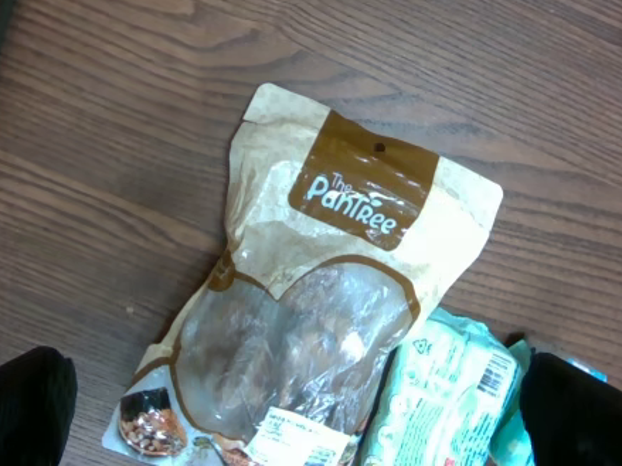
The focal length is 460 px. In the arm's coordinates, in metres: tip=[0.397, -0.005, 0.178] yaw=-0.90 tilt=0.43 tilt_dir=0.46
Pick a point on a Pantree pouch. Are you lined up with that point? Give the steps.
Pantree pouch: at (357, 216)
Spot straight below the gripper: (263, 266)
Offset right in the picture ≈ 0.051 m
Offset up in the picture ≈ 0.026 m
Picture right, in the arm's axes = (cos(yaw), sin(yaw)) = (cos(-0.90), sin(-0.90)) = (0.622, -0.783)
Picture up, in the arm's axes = (-sin(yaw), cos(yaw)) = (0.783, 0.622)
Move = offset right · picture right + offset up · picture up = 0.051 · (0.622, -0.783) + 0.026 · (0.783, 0.622) = (0.052, -0.024) m
New position = tip + move = (0.397, -0.005) + (0.052, -0.024) = (0.449, -0.029) m
Distance to move = √(0.052² + (-0.024)²) = 0.057 m
Lined up (within 0.02 m)? 0.057 ≥ 0.02, so no
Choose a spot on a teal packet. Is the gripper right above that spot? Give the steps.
Teal packet: at (452, 374)
Spot straight below the gripper: (263, 266)
Offset right in the picture ≈ 0.112 m
Offset up in the picture ≈ -0.067 m
Picture right, in the arm's axes = (cos(yaw), sin(yaw)) = (cos(-0.90), sin(-0.90)) = (0.622, -0.783)
Picture up, in the arm's axes = (-sin(yaw), cos(yaw)) = (0.783, 0.622)
Move = offset right · picture right + offset up · picture up = 0.112 · (0.622, -0.783) + (-0.067) · (0.783, 0.622) = (0.017, -0.129) m
New position = tip + move = (0.397, -0.005) + (0.017, -0.129) = (0.414, -0.134) m
Distance to move = √(0.017² + (-0.129)²) = 0.130 m
Lined up (within 0.02 m)? 0.130 ≥ 0.02, so no
